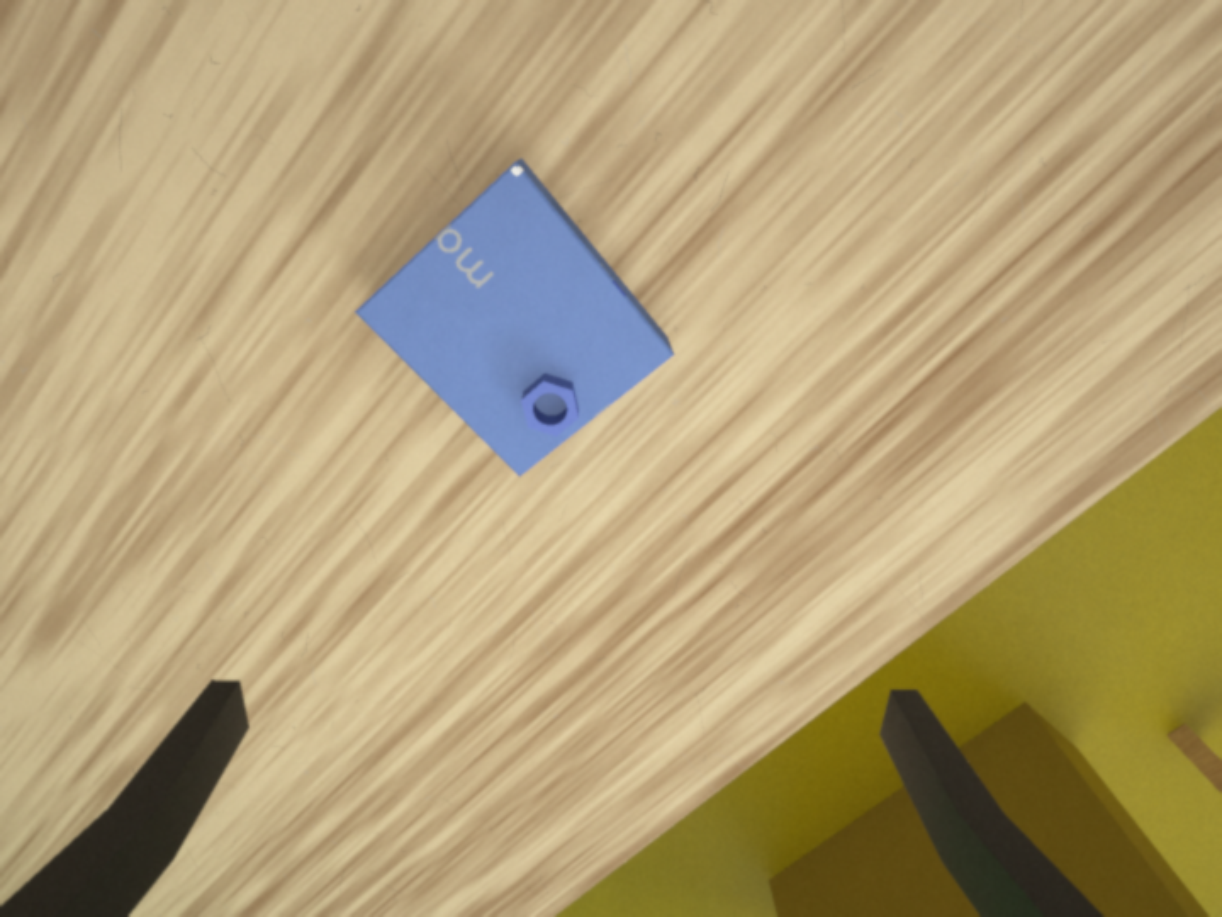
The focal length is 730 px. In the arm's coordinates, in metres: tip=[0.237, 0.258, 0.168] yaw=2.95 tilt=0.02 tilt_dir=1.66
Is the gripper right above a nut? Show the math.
Nut: at (545, 420)
Going straight down, the gripper lands at: (577, 428)
Error right in the image: about -0.010 m
Error up in the image: about 0.004 m
Image right, in the arm's axes = (cos(yaw), sin(yaw)) = (cos(2.95), sin(2.95)) = (-0.982, 0.190)
Image up, in the arm's axes = (-sin(yaw), cos(yaw)) = (-0.190, -0.982)
Move = error right * image right + error up * image up = -0.010 * (-0.982, 0.190) + 0.004 * (-0.190, -0.982) = (0.009, -0.006) m
New position = tip + move = (0.237, 0.258) + (0.009, -0.006) = (0.246, 0.252) m
Distance to move = sqrt(0.009^2 + (-0.006)^2) = 0.011 m
Lined up (within 0.02 m)? 0.011 < 0.02, so yes
